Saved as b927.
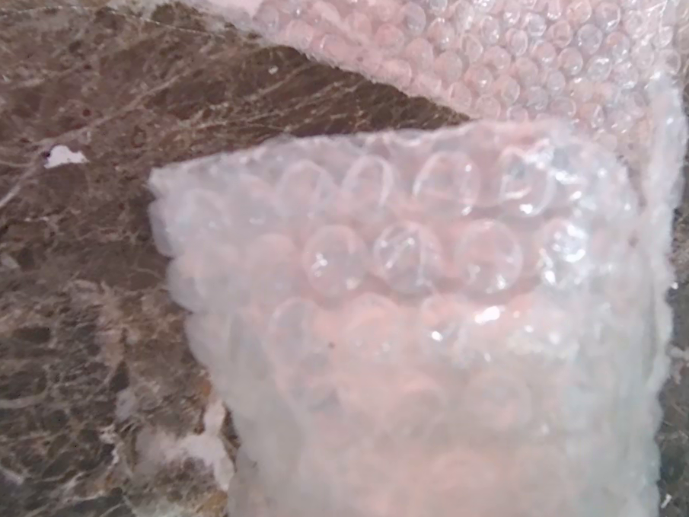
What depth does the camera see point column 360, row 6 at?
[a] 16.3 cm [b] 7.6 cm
a
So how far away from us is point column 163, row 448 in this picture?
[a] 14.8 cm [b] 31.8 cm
a
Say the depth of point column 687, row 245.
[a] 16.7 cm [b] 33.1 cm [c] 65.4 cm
a
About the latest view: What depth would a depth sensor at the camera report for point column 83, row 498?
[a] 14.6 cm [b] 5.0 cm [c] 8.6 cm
a
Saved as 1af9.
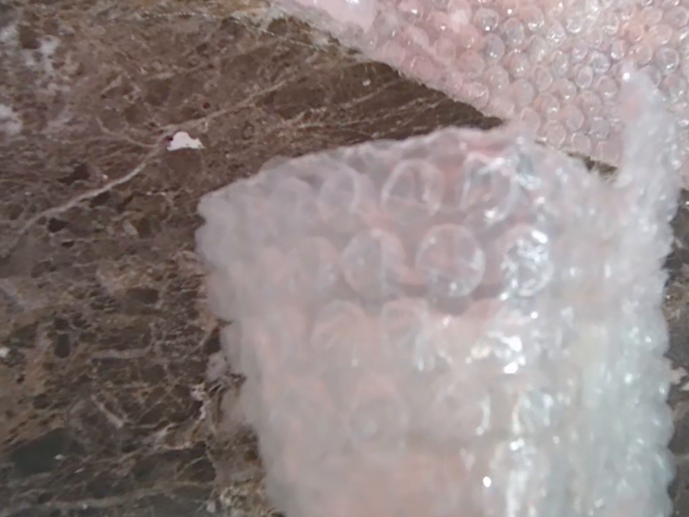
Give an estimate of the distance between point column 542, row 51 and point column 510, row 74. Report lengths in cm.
1.5 cm.
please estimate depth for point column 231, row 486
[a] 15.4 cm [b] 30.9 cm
a
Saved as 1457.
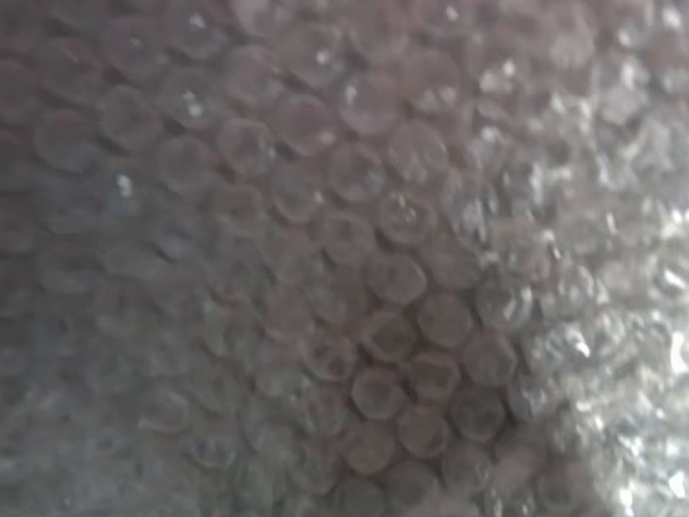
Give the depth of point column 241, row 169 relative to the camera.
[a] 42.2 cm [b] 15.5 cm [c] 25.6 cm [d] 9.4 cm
d
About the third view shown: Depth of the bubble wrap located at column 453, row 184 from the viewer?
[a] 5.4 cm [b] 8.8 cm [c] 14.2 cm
b
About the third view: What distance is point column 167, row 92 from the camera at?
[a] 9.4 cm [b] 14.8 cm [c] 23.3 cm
a
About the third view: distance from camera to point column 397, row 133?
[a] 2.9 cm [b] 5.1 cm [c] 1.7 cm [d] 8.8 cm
d
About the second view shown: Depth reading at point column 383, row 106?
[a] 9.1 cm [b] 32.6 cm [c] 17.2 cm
c
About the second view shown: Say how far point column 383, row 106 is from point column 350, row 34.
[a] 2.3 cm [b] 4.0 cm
a
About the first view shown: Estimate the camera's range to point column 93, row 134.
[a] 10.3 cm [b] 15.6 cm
b
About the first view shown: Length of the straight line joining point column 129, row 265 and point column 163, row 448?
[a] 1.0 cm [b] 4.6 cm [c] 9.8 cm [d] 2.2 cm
b
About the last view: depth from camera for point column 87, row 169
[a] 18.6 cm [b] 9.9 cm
b
